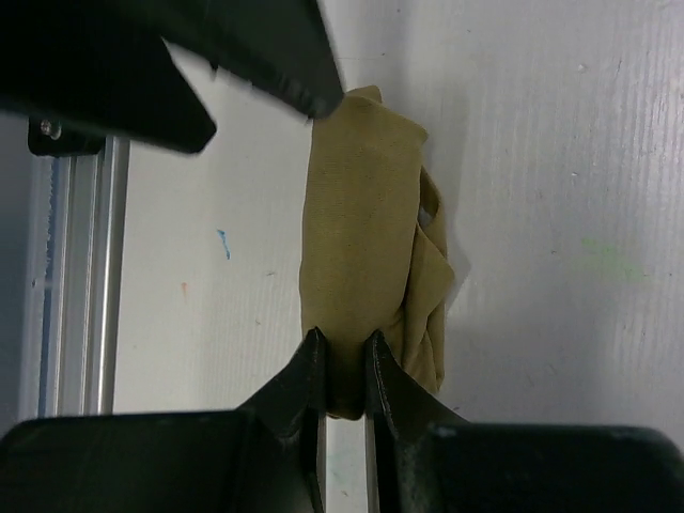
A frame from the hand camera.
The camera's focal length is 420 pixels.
- lens-to-underwear near (358, 235) distance: 13 centimeters
- lens-to-point (638, 136) distance: 13 centimeters
- depth reading for point (267, 67): 7 centimeters
- point (120, 190) range from camera: 25 centimeters
- farther target (point (184, 356), point (627, 111)): point (184, 356)
